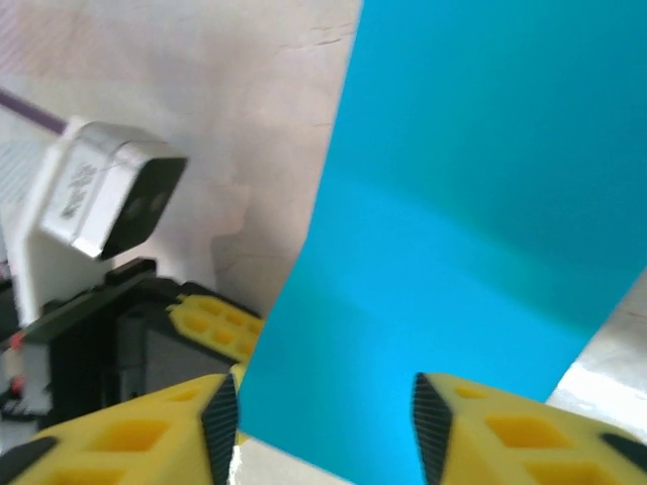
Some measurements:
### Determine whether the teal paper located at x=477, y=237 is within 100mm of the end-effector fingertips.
Yes

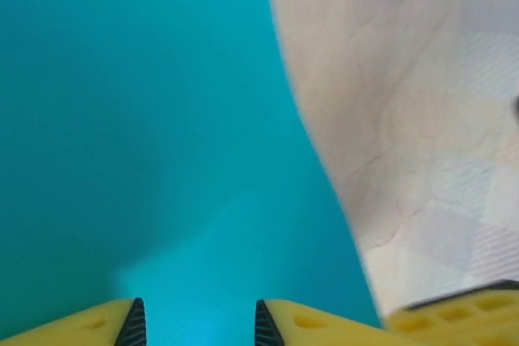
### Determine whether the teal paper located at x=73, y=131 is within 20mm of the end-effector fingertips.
No

